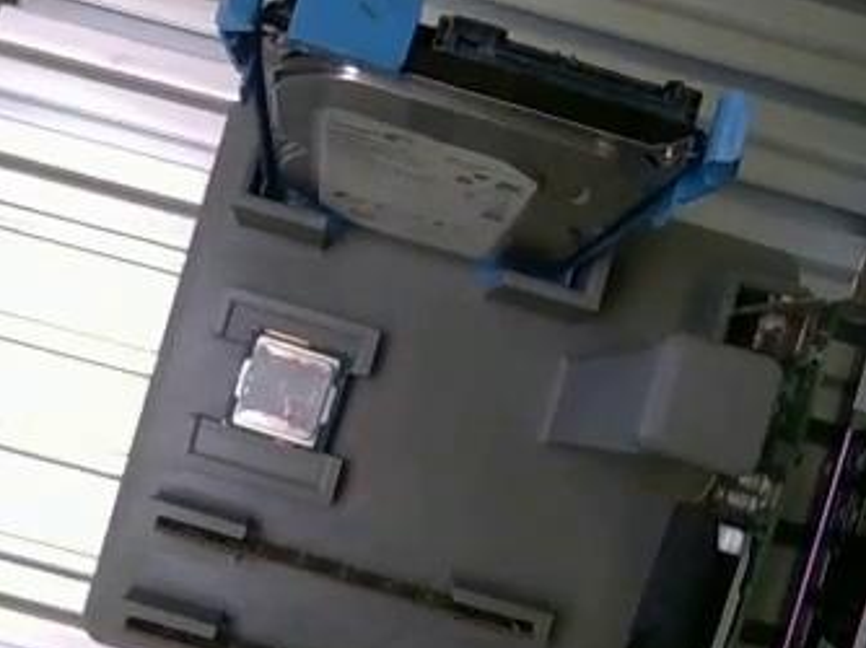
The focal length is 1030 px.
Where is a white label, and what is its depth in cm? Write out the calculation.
Position in the image: (418, 190)
Edge pixels: (320, 156), (514, 221)
Size in the image = sqrt((514 - 320)^2 + (221 - 156)^2) = 205 px
True size ≈ 5.9 cm
Distance = focal length * true size / size in the image = 1030 * 5.9 / 205 = 29.6 cm
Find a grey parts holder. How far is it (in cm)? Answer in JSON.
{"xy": [442, 555], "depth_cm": 36.9}
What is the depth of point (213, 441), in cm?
36.1
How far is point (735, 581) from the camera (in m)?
0.298
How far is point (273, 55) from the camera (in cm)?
23.3
